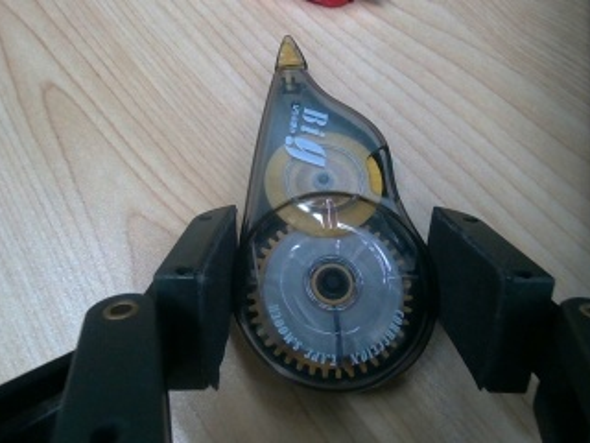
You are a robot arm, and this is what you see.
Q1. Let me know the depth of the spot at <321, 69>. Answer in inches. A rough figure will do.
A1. 5 in

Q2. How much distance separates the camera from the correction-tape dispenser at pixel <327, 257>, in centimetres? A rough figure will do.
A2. 8 cm

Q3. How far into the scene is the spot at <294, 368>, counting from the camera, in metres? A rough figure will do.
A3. 0.08 m

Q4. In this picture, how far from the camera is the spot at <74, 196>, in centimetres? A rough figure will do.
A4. 12 cm

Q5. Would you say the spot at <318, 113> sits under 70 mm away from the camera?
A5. no

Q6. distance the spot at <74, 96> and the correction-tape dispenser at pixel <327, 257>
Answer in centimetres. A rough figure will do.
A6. 10 cm

